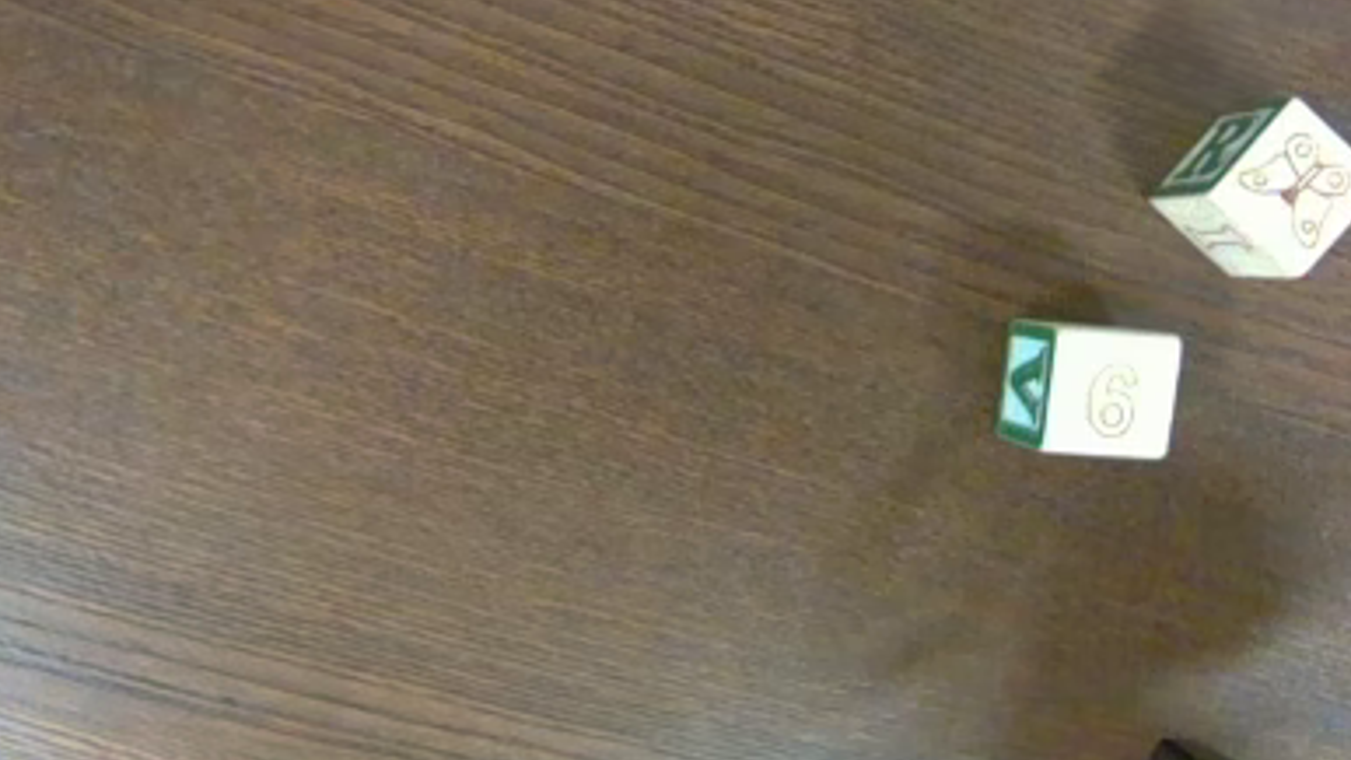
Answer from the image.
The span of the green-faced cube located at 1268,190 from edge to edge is 1.6 in.
